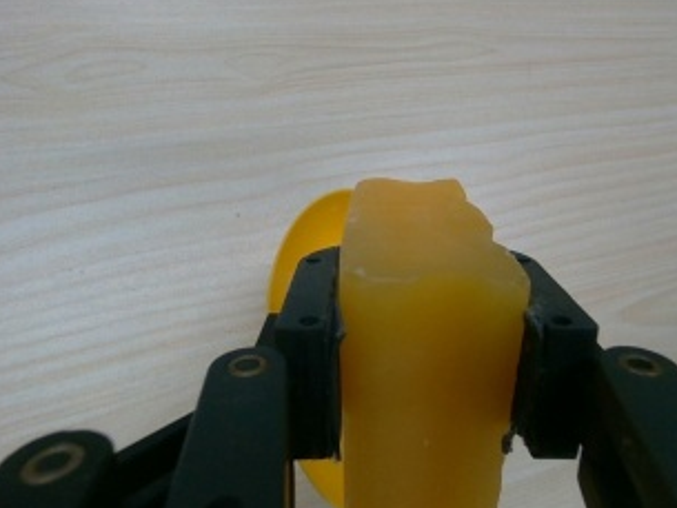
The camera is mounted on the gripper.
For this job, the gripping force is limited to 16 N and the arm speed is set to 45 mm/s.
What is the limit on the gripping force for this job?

The gripping force is limited to 16 N.

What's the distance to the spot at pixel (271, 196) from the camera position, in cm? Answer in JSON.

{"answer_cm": 23.4}

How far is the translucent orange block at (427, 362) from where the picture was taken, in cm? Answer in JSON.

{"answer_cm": 7.7}

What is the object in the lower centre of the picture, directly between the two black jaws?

It is a translucent yellow-orange block with an uneven top end.

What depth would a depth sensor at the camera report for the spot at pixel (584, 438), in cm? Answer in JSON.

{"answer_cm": 7.4}

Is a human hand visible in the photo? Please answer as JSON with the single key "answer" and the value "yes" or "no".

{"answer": "no"}

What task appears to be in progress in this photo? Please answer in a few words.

Gripping and handling an object.

